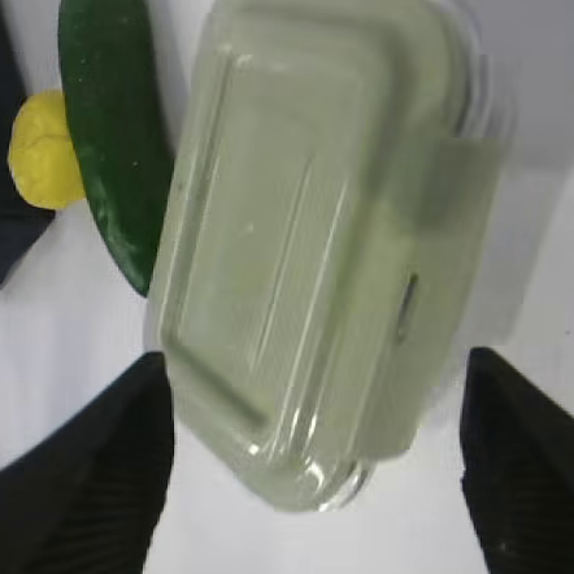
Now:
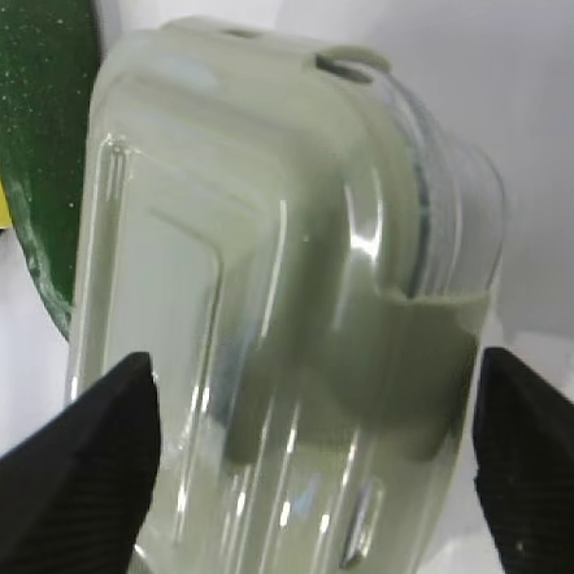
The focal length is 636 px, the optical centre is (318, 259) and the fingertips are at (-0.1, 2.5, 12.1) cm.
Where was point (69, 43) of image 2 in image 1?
[131, 37]
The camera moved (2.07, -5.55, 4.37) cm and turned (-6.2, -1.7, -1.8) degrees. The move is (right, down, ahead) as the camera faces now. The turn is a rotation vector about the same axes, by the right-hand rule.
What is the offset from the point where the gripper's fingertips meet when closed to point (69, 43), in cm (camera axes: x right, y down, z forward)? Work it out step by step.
Same point in image 1: (131, 37)
Lens distortion: small
Without the rotation = (131, 37) rotated by (6.2, 1.7, 1.8) degrees = (152, -47)
Shift in y = -47 − 43 = -90 px
Pixels from centre = -47 − 259 = -306 px
Depth = (focal length × move down − pixels from centre × move ahead) / shift = (636 × (-5.55) − (-306) × 4.37) / (-90) = (-3529.8 − (-1337.22)) / (-90) = -2192.58 / (-90) = 24.4 cm
Right of the camera = (x − centre x) × depth / focal length = (69 − 318) × 24.4 / 636 = -9.6 cm
Down from the camera = (y − centre y) × depth / focal length = (43 − 259) × 24.4 / 636 = -8.3 cm
Offset = (right, down, depth) − fingertips = (-9.6, -8.3, 24.4) − (-0.1, 2.5, 12.1) = (-9.5, -10.8, 12.3) cm
Between the fingers? no
